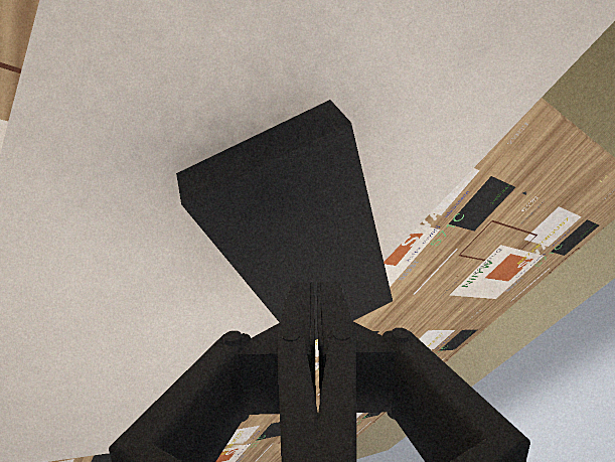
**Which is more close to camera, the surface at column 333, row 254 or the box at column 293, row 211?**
the box at column 293, row 211

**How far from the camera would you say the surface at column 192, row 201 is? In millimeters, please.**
176 millimeters

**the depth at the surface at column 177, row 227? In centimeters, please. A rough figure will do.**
22 centimeters

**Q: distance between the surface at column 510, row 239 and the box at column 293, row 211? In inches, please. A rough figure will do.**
12 inches

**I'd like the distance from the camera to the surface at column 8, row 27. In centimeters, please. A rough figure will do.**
13 centimeters

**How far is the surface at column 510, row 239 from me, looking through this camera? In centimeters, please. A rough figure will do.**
39 centimeters

